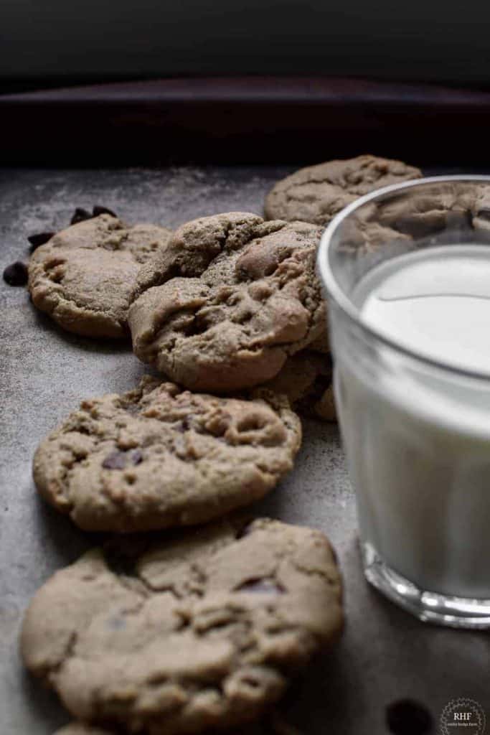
Measured from the camera, the chocolate chip at (x=261, y=586) is 12 inches away.
Between the spot at pixel (x=308, y=382) and the spot at pixel (x=482, y=323), the lens is nearest to the spot at pixel (x=482, y=323).
The spot at pixel (x=443, y=514) has a depth from the camera of 12 inches.
From the lens, the spot at pixel (x=81, y=311) is about 16 inches away.
The distance of the spot at pixel (x=308, y=382) from the chocolate chip at (x=261, y=586) is about 3 inches.
The straight-line distance between the spot at pixel (x=443, y=514) and the spot at pixel (x=81, y=311) is 6 inches.
